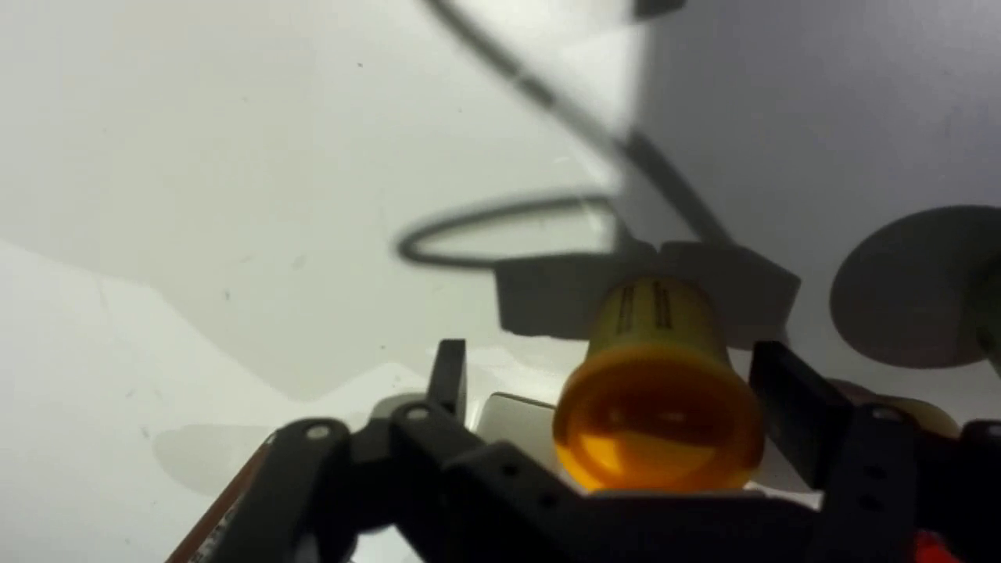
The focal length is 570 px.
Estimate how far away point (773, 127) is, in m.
0.151
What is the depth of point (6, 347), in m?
0.281
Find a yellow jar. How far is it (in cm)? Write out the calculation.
Position in the image: (658, 386)
Edges: (565, 384), (746, 384)
Apparent size = 746 − 565 = 181 px
Actual size ≈ 4.4 cm
Distance from the camera = focal length × actual size / apparent size = 570 × 4.4 / 181 = 13.9 cm
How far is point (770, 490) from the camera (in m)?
0.213
